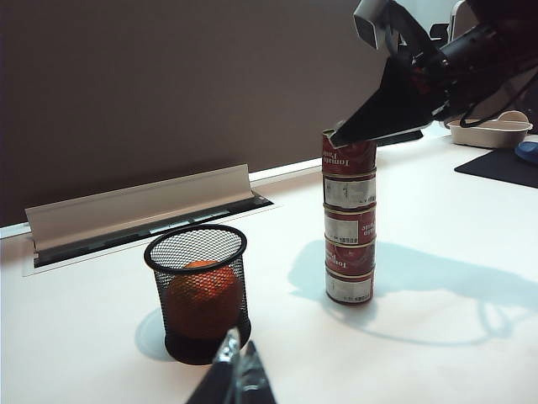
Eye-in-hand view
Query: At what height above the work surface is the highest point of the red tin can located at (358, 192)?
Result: Measured up from the work surface, the highest point of the red tin can located at (358, 192) is at 13.8 centimetres.
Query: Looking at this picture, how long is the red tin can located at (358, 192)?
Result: Measured end to end, the red tin can located at (358, 192) is approximately 4.9 centimetres.
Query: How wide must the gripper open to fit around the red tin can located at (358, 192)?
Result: The red tin can located at (358, 192) is roughly 3.2 centimetres across.
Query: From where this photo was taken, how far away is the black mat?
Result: The camera is separated from the black mat by 82.4 centimetres.
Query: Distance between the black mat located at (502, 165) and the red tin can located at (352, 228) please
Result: A straight line from the black mat located at (502, 165) to the red tin can located at (352, 228) would be 61.8 centimetres long.
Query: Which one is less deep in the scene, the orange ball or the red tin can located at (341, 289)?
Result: From the camera's viewpoint, the closer of the orange ball and the red tin can located at (341, 289) is the orange ball.
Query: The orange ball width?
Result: In reality, the orange ball is 6.6 centimetres wide.
